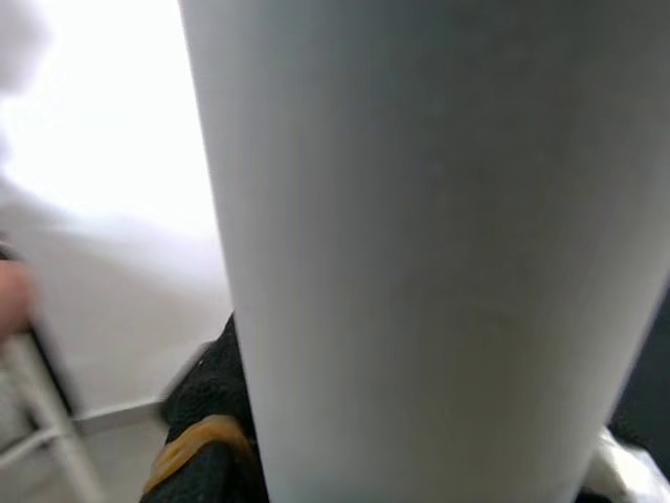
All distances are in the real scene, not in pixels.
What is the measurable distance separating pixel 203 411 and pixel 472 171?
5.2cm

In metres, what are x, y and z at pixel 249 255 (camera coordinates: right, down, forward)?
(-0.010, 0.001, 0.052)

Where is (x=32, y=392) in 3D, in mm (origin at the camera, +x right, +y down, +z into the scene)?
(-707, 349, 975)

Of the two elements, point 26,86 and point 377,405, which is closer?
point 377,405

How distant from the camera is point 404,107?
0.037 metres

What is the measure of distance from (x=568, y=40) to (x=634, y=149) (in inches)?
0.50

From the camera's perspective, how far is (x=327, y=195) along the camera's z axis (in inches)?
1.67

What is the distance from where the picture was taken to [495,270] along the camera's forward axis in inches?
1.67

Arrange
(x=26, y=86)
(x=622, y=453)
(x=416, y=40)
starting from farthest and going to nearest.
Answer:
(x=26, y=86) → (x=622, y=453) → (x=416, y=40)

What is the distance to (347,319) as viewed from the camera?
48mm

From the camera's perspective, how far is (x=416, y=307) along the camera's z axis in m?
0.045

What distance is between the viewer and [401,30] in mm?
35

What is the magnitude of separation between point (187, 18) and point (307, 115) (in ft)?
0.064

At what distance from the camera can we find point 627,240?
0.043m

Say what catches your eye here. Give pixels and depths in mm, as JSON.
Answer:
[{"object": "leg", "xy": [419, 242], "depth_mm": 42}]

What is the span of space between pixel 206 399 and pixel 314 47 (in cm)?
5.3

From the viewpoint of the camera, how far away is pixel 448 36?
1.38 inches

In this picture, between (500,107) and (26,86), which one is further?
(26,86)
